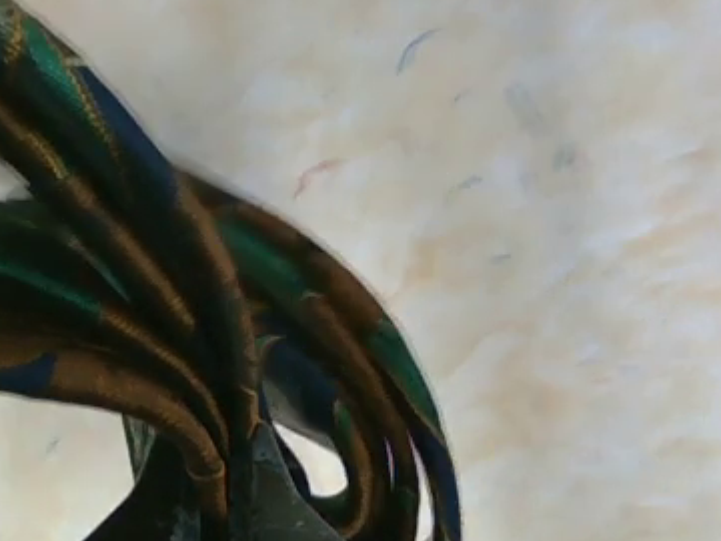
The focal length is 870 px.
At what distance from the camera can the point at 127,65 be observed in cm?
32.0

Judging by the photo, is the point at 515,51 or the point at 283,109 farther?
the point at 515,51

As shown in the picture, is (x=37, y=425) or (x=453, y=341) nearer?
(x=37, y=425)

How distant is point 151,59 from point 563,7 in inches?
6.77

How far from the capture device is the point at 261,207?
0.337 metres

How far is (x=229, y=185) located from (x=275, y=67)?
49 millimetres

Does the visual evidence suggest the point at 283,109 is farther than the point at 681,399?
No

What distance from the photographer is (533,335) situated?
37.5 centimetres

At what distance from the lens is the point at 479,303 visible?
14.47 inches

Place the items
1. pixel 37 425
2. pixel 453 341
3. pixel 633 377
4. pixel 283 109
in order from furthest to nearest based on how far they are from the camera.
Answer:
pixel 633 377 > pixel 453 341 > pixel 283 109 > pixel 37 425

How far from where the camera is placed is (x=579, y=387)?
0.383m

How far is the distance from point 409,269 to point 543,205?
0.064 m

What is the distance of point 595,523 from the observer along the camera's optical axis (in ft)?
1.265

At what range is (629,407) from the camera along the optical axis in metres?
0.391

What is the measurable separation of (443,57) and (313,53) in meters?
0.054

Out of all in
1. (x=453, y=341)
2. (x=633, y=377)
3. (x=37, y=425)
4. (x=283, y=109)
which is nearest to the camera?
(x=37, y=425)

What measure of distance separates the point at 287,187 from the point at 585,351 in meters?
0.146

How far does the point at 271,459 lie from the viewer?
12.3 cm

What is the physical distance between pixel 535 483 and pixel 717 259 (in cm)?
12.7

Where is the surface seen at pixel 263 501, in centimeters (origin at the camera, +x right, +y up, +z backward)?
(-1.2, -2.8, -10.4)

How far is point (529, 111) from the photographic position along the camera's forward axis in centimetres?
37.5

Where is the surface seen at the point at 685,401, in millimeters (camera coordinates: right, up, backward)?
(139, -58, -400)

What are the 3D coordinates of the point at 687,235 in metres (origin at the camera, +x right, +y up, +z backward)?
(0.138, 0.014, -0.400)
